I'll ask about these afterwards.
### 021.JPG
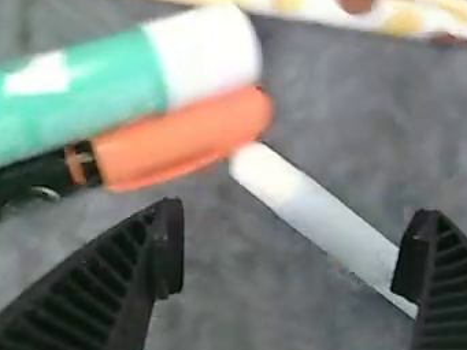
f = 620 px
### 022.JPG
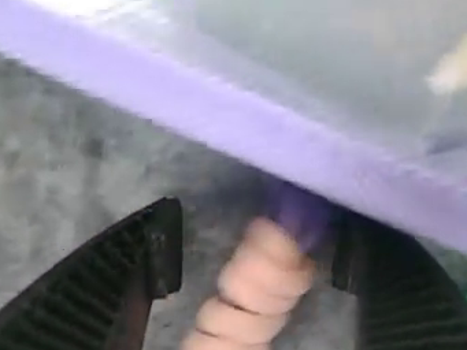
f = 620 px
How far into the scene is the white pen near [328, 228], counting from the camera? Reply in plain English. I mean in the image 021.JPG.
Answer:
I'd estimate 16.3 centimeters.
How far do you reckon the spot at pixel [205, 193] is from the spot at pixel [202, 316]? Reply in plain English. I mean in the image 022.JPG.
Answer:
Looks like 2.3 centimeters.
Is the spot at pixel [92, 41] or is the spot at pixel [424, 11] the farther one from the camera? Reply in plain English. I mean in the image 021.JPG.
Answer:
The spot at pixel [424, 11] is deeper.
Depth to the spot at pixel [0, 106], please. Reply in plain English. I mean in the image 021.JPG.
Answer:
12.3 centimeters, roughly.
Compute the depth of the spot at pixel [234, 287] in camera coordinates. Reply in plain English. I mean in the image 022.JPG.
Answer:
The spot at pixel [234, 287] sits about 11.3 centimeters away.
